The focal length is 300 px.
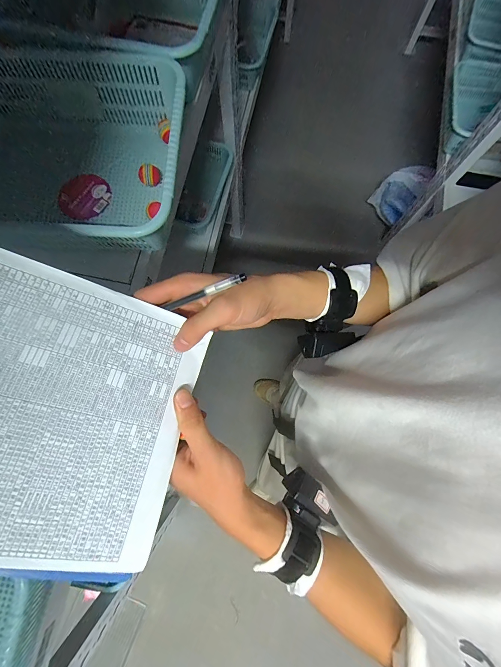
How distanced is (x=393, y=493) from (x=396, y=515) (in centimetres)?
1.5

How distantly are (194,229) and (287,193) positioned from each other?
28.08 inches

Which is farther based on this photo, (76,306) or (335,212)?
(335,212)

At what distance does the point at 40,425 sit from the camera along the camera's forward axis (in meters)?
0.222

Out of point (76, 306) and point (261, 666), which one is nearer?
point (76, 306)

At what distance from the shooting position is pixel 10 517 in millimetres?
205

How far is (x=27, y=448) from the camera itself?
0.712ft

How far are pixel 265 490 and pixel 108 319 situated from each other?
74.7 centimetres

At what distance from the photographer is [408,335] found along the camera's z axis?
25.8 centimetres

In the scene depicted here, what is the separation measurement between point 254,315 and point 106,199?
0.418m

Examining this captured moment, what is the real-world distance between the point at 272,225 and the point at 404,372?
1.347m

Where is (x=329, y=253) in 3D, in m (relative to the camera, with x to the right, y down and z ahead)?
(0.394, -0.403, 1.489)

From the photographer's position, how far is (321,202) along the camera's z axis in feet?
4.805

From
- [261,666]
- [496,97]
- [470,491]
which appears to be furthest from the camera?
[261,666]

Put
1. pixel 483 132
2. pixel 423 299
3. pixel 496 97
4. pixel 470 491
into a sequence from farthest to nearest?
pixel 496 97
pixel 483 132
pixel 423 299
pixel 470 491

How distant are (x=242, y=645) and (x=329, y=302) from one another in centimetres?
153.7

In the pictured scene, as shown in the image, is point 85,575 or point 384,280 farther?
point 384,280

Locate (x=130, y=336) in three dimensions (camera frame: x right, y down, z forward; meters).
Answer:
(-0.106, 0.002, 0.263)

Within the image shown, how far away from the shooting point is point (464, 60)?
0.926 meters

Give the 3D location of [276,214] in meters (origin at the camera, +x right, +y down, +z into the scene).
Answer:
(0.128, -0.585, 1.461)

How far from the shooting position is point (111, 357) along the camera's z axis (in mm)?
253

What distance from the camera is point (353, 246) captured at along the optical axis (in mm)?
1470

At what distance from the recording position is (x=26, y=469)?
0.214 m
